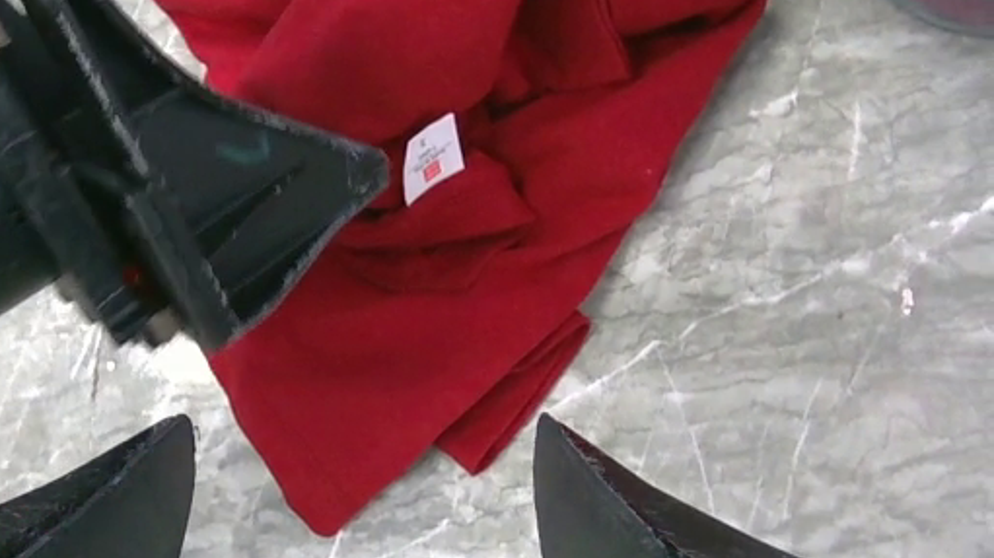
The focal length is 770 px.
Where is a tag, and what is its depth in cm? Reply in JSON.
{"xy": [434, 152], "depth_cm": 26.0}
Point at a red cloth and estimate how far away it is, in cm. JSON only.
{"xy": [364, 8], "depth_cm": 24.3}
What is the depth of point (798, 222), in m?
0.28
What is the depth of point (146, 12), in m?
0.39
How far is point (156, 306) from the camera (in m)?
0.20
